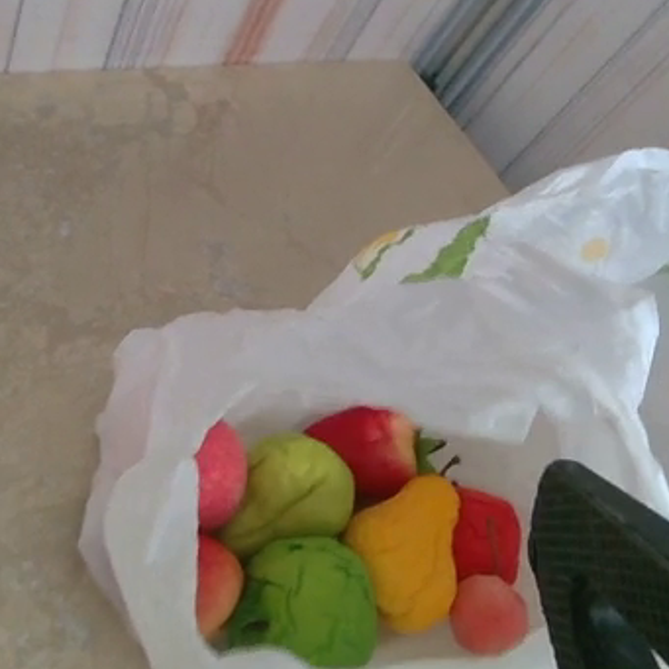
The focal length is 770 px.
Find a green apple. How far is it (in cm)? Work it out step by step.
Pixel: (301, 487)
Endpoints: (247, 486), (347, 521)
Span in pixels = sqrt((347 - 247)**2 + (521 - 486)**2) = 106 px
True span ~ 6.0 cm
Depth = focal length * true span / span in pixels = 770 * 6.0 / 106 = 43.6 cm
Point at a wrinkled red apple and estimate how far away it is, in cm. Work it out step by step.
Pixel: (218, 585)
Endpoints: (219, 544), (219, 626)
Span in pixels = 626 - 544 = 82 px
True span ~ 3.8 cm
Depth = focal length * true span / span in pixels = 770 * 3.8 / 82 = 35.7 cm
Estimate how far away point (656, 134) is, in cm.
73.5
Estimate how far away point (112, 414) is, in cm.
44.4
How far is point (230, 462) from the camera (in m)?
0.403
